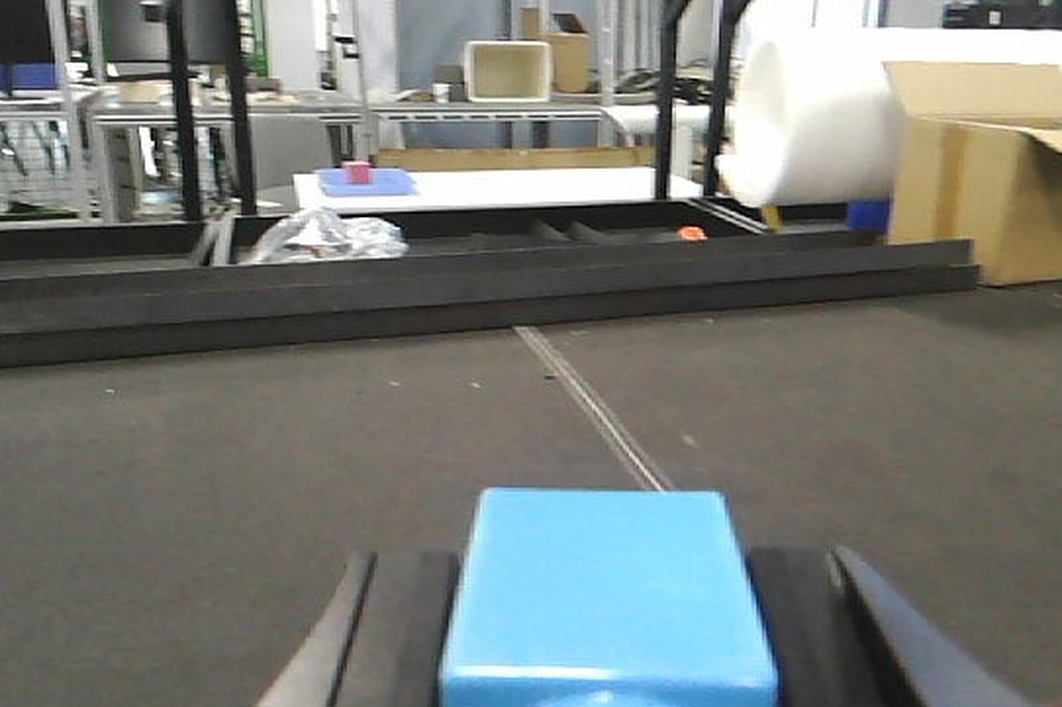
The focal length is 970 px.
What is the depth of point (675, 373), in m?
1.102
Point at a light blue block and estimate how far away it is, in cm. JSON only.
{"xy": [610, 606], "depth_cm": 9.4}
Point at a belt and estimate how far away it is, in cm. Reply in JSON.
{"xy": [206, 467], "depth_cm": 87.2}
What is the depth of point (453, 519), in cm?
79.3
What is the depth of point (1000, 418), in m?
0.977
